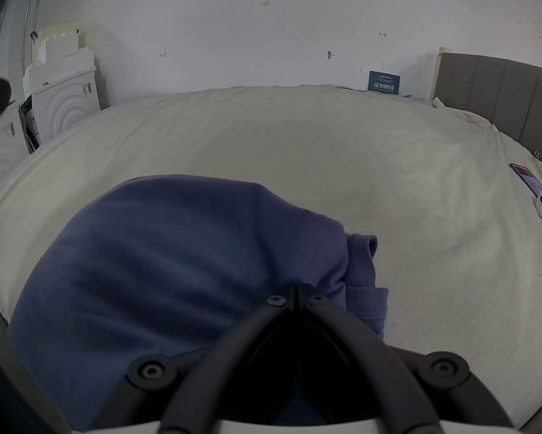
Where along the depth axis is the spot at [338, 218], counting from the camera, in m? 0.174 metres
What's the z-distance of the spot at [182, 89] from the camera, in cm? 101.7 centimetres
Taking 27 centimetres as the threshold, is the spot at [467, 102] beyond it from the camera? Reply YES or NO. YES
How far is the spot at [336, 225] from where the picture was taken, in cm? 12.5 centimetres
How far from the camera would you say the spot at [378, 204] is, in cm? 18.2 centimetres
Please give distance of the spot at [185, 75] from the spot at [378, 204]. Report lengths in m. 1.280 metres
